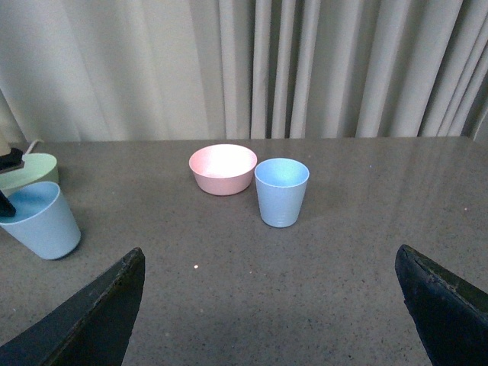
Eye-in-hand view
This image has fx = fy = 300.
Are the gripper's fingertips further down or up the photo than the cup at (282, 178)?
down
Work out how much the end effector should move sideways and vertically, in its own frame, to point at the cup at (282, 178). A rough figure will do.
0.05 m to the right; 0.15 m down
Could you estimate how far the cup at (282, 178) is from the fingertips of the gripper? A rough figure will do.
0.37 m
